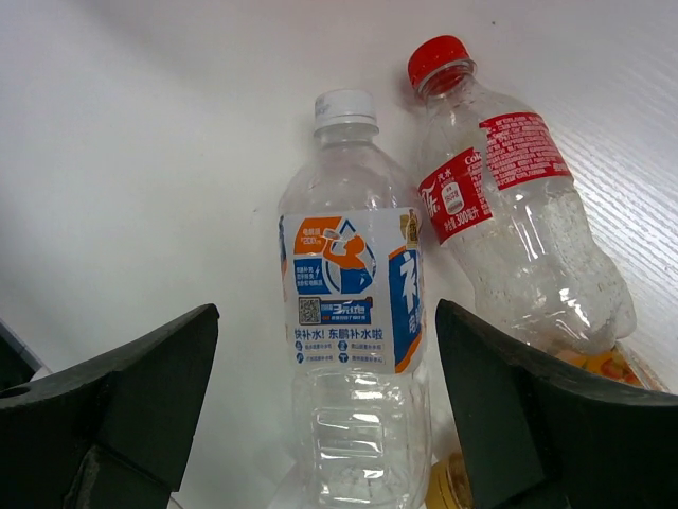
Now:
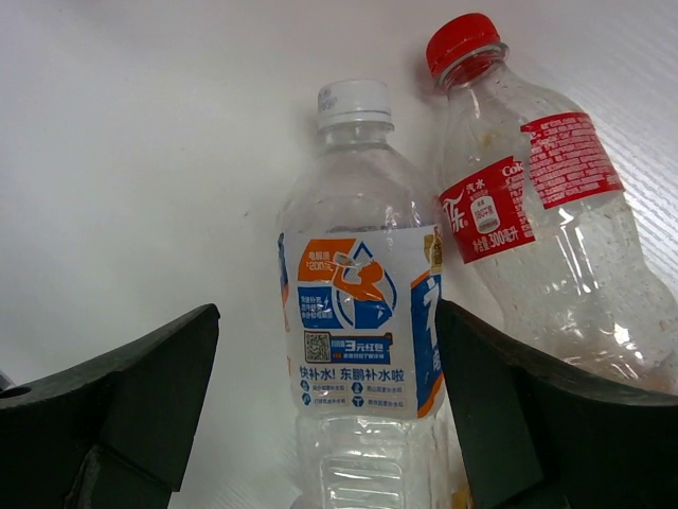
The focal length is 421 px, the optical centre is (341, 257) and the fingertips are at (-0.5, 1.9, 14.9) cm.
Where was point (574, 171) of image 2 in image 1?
[524, 158]
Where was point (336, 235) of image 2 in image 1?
[325, 214]
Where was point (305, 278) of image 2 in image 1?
[300, 251]
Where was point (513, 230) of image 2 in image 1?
[474, 209]
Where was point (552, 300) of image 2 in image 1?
[509, 269]
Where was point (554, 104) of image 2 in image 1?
[510, 106]
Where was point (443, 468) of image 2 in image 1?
[420, 423]
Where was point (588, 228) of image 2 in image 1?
[536, 206]
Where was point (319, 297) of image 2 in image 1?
[311, 267]
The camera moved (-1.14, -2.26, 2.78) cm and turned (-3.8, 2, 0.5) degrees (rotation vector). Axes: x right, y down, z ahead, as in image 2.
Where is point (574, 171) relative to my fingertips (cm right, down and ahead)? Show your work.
In image 1: (524, 158)
Lens distortion: small
Without the rotation = (524, 158) rotated by (3.8, -2, -0.5) degrees = (509, 128)
Parallax in x = 509 − 574 = -65 px
Pixels from centre = 509 − 341 = 168 px
Depth = (focal length × move right − pixels from centre × move ahead) / parallax = (421 × (-1.14) − 168 × 2.78) / (-65) = (-479.94 − 467.04) / (-65) = -946.98 / (-65) = 14.6 cm
Right of the camera = (x − centre x) × depth / focal length = (574 − 341) × 14.6 / 421 = 8.1 cm
Down from the camera = (y − centre y) × depth / focal length = (171 − 257) × 14.6 / 421 = -3.0 cm
From the fingertips = (right, down, depth) − fingertips = (8.1, -3.0, 14.6) − (-0.5, 1.9, 14.9) = (8.6, -4.9, -0.3) cm
Between the fingers? no
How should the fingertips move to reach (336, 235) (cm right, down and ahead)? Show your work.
In image 1: (325, 214)
Lens distortion: small
Without the rotation = (325, 214) rotated by (3.8, -2, -0.5) degrees = (310, 186)
Parallax in y = 186 − 235 = -49 px
Pixels from centre = 186 − 257 = -71 px
Depth = (focal length × move down − pixels from centre × move ahead) / parallax = (421 × (-2.26) − (-71) × 2.78) / (-49) = (-951.46 − (-197.38)) / (-49) = -754.08 / (-49) = 15.4 cm
Right of the camera = (x − centre x) × depth / focal length = (336 − 341) × 15.4 / 421 = -0.2 cm
Down from the camera = (y − centre y) × depth / focal length = (235 − 257) × 15.4 / 421 = -0.8 cm
From the fingertips = (right, down, depth) − fingertips = (-0.2, -0.8, 15.4) − (-0.5, 1.9, 14.9) = (0.3, -2.7, 0.5) cm
Between the fingers? no
